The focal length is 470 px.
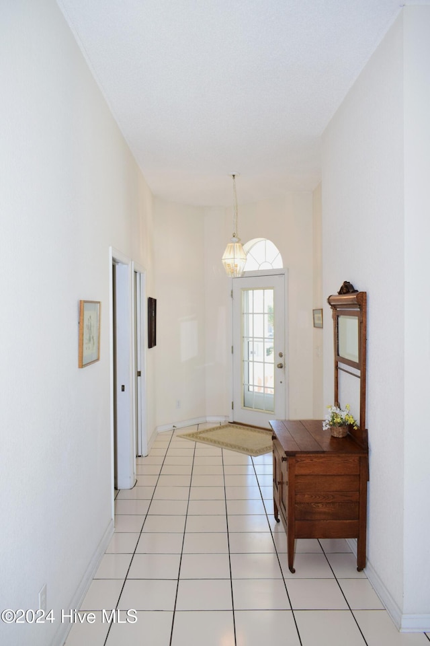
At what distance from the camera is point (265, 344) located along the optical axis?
20.1ft

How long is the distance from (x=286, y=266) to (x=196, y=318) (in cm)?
146

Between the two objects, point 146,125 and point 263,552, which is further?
point 146,125

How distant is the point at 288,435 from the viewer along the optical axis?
121 inches

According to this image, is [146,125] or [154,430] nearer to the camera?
[146,125]

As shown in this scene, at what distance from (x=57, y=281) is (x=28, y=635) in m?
1.40

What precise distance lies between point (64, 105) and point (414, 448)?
2311 mm

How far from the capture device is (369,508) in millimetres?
2723

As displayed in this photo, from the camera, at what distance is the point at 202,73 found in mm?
2830

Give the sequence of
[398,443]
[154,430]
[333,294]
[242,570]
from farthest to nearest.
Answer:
[154,430] > [333,294] > [242,570] > [398,443]

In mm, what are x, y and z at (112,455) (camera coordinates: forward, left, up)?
(3375, 732, -948)

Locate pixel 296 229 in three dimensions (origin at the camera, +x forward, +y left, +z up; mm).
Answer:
(5703, -985, 1123)

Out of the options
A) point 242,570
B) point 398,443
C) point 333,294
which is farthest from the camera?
point 333,294

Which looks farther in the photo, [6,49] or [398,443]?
[398,443]

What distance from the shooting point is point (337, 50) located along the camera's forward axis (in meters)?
2.60

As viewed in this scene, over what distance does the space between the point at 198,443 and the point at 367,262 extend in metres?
3.44

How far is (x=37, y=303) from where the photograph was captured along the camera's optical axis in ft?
6.17

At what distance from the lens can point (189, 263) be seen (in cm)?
641

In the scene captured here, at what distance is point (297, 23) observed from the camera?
235 centimetres

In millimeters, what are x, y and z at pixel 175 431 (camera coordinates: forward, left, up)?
(6074, 505, -1386)

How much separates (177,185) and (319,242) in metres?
1.73

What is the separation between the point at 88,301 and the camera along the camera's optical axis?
8.55ft

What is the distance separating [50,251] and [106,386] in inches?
53.6
